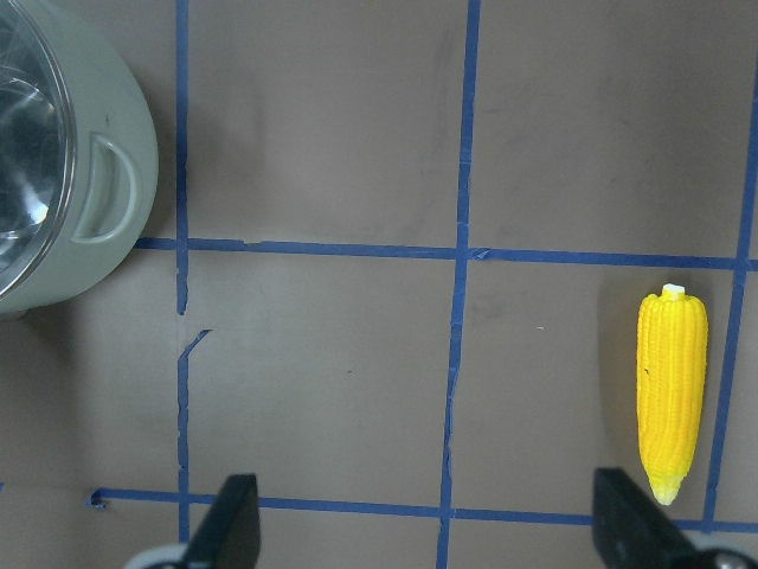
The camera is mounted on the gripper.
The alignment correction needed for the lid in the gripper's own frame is 11.0 in left and 6.5 in up.
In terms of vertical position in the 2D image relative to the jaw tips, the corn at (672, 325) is further up.
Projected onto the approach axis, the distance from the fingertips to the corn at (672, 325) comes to 10.6 in.
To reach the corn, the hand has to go right.
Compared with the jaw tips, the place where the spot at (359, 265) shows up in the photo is higher.
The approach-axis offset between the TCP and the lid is 10.8 in.
